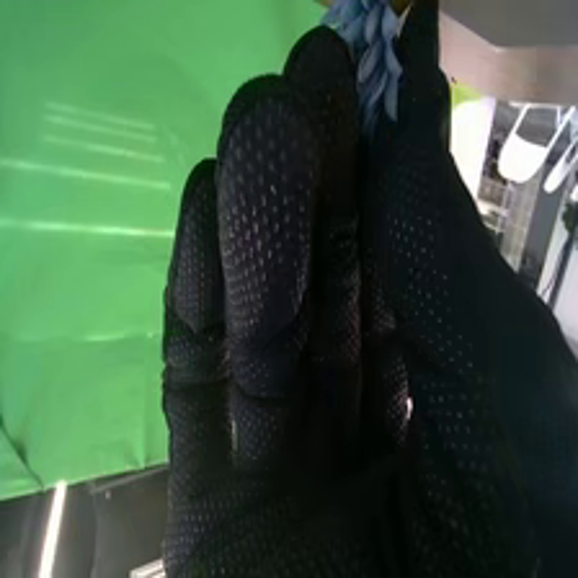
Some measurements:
Operator: Estimate, in the real 3D scene, the distance from point (52, 434) to point (109, 372). Roughly is fine. Say it as you would aloud.
Robot: twenty-three centimetres
Operator: how much behind point (163, 81) is point (122, 375)
Roughly is fine. Say it as you would aloud.
Robot: twenty centimetres
Operator: So how far away from us is point (166, 220) in this picture? Roughly is fine. Say it as you would aloud.
Robot: one hundred one centimetres
